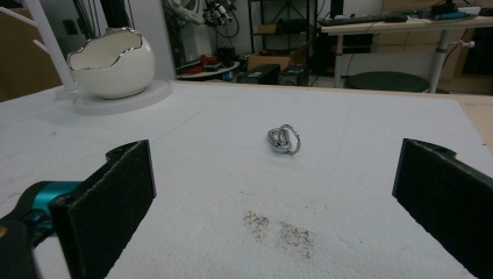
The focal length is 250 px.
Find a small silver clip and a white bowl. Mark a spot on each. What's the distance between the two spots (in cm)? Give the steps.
Small silver clip: pixel (278, 135), depth ≈ 27.5 cm
White bowl: pixel (112, 66), depth ≈ 37.4 cm
Gap in the image plane ≈ 25.6 cm
Depth gap = 37.4 − 27.5 = 9.9 cm
Distance = √(gap in the image plane² + depth gap²) = √(25.6² + 9.9²) = 27.4 cm
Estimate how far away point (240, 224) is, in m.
0.17
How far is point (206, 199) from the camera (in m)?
0.20
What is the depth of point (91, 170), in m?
0.25
